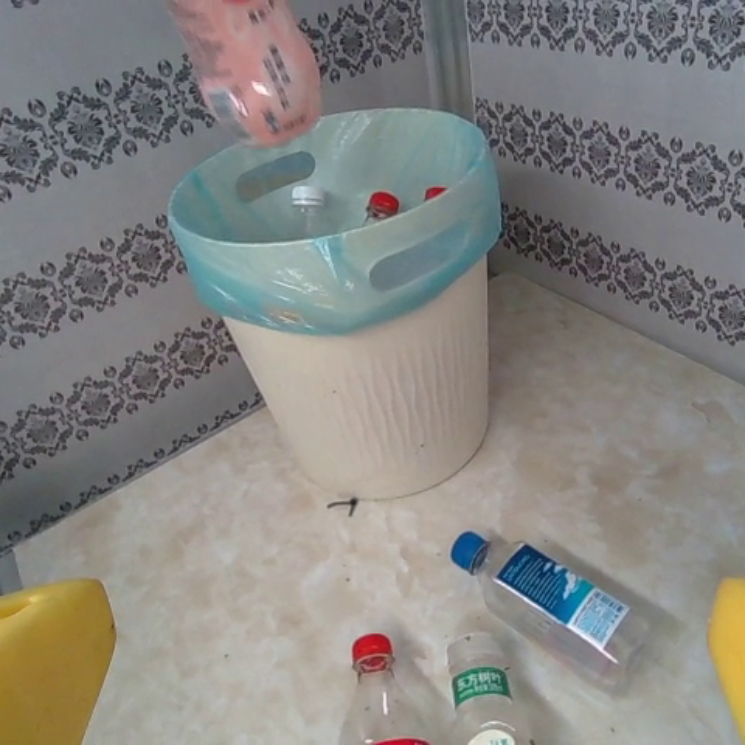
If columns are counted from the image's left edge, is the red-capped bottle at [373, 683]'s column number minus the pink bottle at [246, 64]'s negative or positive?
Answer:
positive
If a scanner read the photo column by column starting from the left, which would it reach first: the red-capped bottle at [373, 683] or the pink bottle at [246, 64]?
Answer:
the pink bottle
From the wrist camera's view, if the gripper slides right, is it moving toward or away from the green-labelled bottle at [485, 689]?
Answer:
toward
